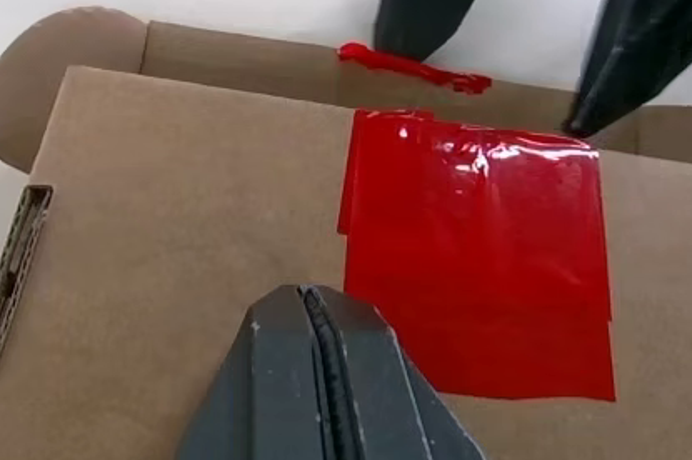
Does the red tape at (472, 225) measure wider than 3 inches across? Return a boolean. False
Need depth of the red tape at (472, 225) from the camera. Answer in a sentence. The photo places the red tape at (472, 225) at a depth of 4.2 inches.
